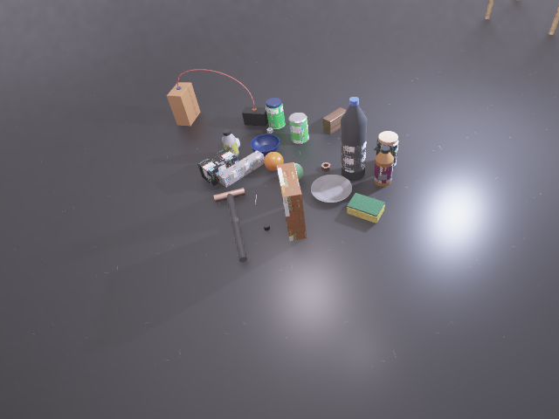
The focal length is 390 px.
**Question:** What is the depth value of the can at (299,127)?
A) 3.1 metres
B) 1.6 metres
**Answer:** B

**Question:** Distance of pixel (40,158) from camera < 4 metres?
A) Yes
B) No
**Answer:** A

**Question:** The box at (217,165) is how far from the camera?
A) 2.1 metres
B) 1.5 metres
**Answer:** B

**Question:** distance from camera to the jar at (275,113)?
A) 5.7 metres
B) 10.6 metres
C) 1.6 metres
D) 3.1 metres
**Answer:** C

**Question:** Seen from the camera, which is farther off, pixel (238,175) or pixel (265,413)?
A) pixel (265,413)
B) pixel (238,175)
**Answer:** B

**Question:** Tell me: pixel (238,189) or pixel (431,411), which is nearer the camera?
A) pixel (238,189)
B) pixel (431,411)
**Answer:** B

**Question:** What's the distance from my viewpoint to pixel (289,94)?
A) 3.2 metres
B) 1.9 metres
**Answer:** B

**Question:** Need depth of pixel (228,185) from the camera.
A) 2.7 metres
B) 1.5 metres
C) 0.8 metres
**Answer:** B

